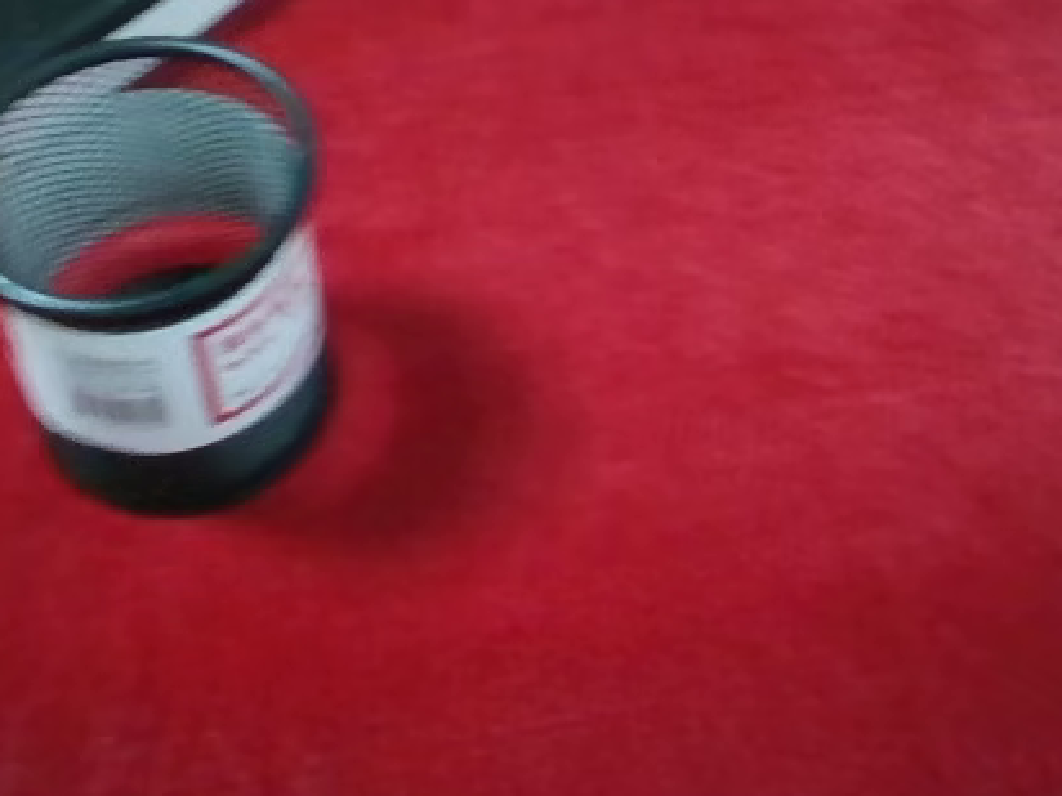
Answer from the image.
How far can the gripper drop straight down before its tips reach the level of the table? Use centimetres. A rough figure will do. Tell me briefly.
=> The tips are 26 cm up.
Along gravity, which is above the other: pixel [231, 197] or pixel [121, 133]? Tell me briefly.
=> Pixel [121, 133] is higher.
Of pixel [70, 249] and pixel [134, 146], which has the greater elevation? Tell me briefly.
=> It's pixel [134, 146].
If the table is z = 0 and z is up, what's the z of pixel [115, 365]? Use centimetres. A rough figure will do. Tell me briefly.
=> It's 7 cm up.
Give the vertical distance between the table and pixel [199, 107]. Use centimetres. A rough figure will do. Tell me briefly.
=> It's 8 cm up.
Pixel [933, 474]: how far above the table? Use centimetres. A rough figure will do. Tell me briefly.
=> Its height is 0 cm.
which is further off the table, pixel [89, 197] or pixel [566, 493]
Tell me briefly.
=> Pixel [89, 197] is higher.
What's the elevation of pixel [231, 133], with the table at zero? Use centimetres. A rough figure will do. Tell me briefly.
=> It's 7 cm up.
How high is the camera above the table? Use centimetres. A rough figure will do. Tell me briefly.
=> It's 37 cm up.
